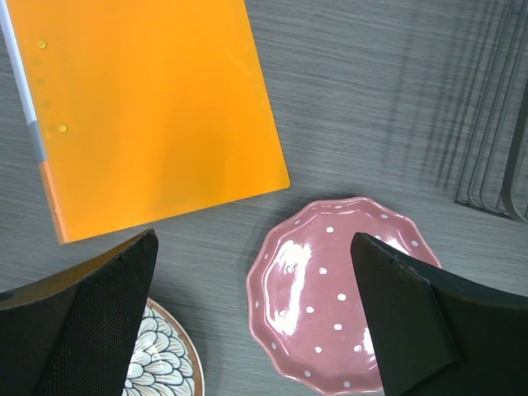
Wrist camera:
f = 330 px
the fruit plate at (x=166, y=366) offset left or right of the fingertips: Left by 9.9 centimeters
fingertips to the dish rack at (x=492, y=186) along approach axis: 14.4 centimeters
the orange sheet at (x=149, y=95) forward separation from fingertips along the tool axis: 21.5 centimeters
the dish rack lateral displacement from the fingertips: Right by 24.5 centimeters
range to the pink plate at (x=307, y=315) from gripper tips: 21.5 centimeters
